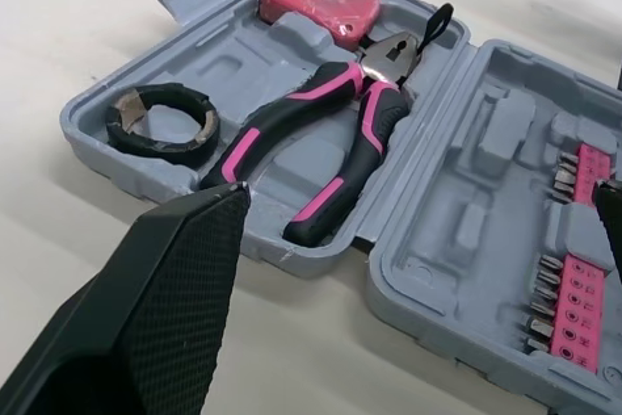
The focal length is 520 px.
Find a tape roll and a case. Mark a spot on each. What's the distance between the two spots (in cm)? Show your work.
Tape roll: at (135, 103), depth: about 20.9 cm
Case: at (456, 218), depth: about 21.3 cm
Offset in the image plane: about 14.0 cm
Depth offset = 21.3 - 20.9 = 0.4 cm
Total distance = sqrt(offset in the image plane^2 + depth offset^2) = sqrt(14.0^2 + 0.4^2) = 14.0 cm
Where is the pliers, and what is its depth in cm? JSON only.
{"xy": [374, 79], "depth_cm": 25.6}
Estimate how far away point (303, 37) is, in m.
0.268
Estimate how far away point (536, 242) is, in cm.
21.6
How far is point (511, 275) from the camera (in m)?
0.201
